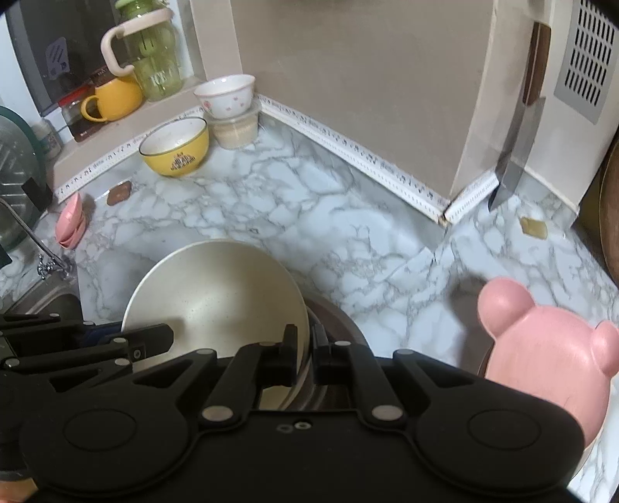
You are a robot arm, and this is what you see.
The range from the camera to the surface at (287, 92) is 42 cm.
The range from the camera to the surface at (343, 152) is 38 cm.
Of the pink bear-shaped dish near (542, 348) and the surface at (356, 197), the camera is farther from the surface at (356, 197).
The distance from the camera to the surface at (94, 98) is 36 cm.
The Euclidean distance from the pink bear-shaped dish near (542, 348) to the surface at (343, 152) measures 35 cm.
The depth of the surface at (348, 36) is 25 cm.
The distance from the camera to the surface at (448, 324) comes out to 28 cm.
The estimated depth of the surface at (422, 155) from the camera is 28 cm.
